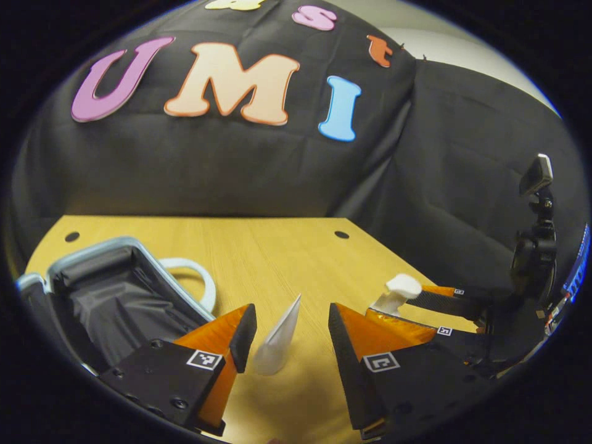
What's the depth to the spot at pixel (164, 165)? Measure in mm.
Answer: The camera is 413 millimeters from the spot at pixel (164, 165).
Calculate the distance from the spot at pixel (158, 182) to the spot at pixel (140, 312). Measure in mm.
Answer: Around 386 millimeters, point to point.
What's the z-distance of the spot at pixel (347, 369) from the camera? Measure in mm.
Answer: 70 millimeters or so.
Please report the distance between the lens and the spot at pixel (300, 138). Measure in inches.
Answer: About 22 inches from the camera.
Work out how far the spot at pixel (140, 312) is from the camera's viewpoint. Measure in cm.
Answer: 20 centimeters or so.
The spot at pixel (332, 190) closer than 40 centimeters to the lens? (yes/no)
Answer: no
